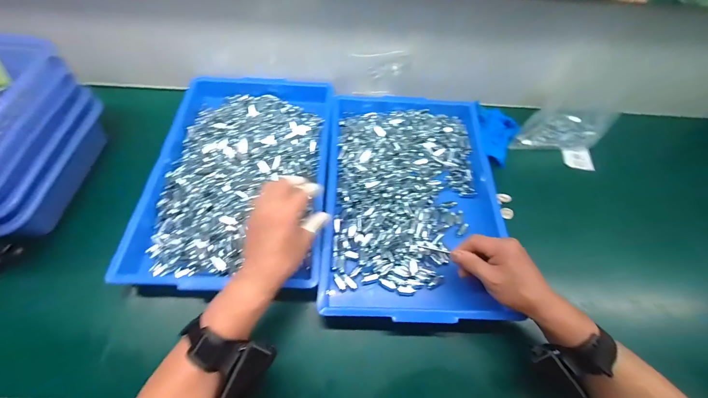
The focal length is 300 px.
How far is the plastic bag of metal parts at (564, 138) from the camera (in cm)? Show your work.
Edges: (510, 147), (619, 114)
Real size ≈ 24.0 cm
Size in pixels = √((619 - 510)² + (147 - 114)²) = 114 px
Depth = focal length · real size / size in pixels = 300 · 24.0 / 114 = 63.2 cm
